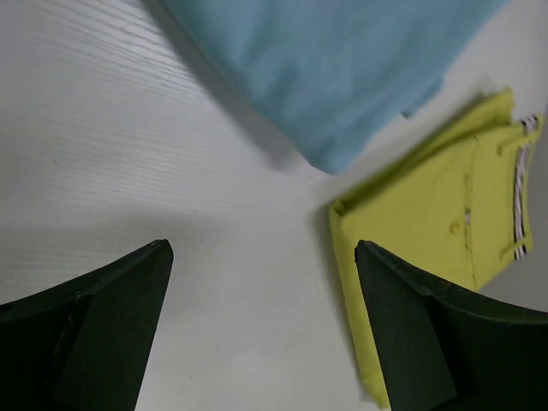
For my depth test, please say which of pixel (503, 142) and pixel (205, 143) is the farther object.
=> pixel (503, 142)
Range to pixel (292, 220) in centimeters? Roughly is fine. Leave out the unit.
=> 26
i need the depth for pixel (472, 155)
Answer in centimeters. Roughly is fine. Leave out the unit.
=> 33
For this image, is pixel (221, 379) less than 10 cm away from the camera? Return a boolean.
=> False
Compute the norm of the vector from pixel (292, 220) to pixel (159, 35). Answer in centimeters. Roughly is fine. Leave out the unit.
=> 15
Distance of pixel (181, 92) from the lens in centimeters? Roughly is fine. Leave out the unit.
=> 19
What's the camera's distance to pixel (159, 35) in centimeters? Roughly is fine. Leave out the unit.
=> 17
